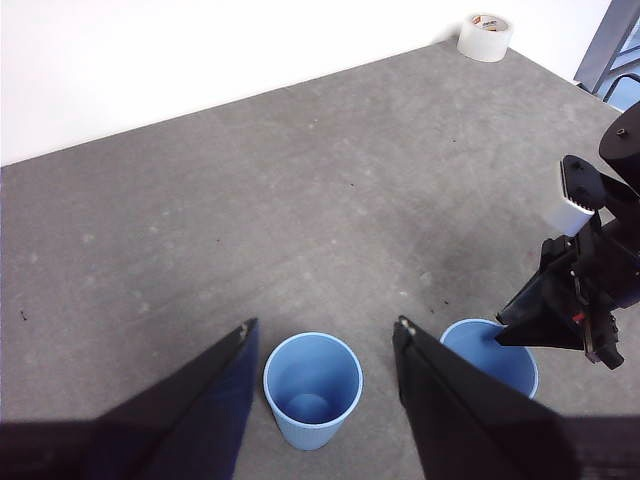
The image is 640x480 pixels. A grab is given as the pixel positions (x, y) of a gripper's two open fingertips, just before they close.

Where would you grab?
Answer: [[262, 377], [359, 409]]

